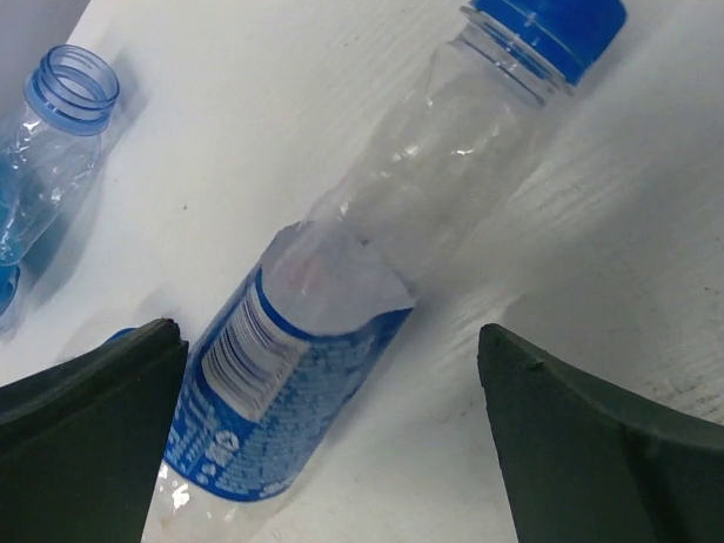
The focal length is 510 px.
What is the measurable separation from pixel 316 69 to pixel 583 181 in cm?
9.5

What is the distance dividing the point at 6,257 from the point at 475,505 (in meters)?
0.22

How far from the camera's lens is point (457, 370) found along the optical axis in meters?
0.17

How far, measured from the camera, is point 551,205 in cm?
14.9

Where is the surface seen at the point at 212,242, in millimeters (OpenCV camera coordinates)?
(-63, -12, 210)

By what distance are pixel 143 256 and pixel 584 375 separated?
0.644ft

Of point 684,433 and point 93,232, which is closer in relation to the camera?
point 684,433

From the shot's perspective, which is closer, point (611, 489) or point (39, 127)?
point (611, 489)

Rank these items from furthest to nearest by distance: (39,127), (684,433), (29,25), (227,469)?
(29,25) → (39,127) → (227,469) → (684,433)

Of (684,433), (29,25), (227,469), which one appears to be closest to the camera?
(684,433)

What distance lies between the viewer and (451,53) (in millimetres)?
118

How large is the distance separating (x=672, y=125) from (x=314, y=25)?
0.377ft

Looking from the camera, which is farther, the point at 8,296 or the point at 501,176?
the point at 8,296

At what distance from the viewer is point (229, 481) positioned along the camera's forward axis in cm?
15.0

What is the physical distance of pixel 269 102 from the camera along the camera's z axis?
0.613 feet

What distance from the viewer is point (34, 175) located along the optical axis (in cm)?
22.2

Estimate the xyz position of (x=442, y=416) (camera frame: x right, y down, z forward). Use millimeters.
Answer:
(27, 50, 175)

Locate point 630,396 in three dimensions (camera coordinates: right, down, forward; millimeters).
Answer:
(49, 23, 93)

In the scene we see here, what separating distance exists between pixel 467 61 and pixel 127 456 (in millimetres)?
116

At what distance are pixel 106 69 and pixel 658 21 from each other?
197mm

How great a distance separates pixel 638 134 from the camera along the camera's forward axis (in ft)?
0.45

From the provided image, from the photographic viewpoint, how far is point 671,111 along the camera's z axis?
132 millimetres

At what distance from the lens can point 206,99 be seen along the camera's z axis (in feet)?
0.66
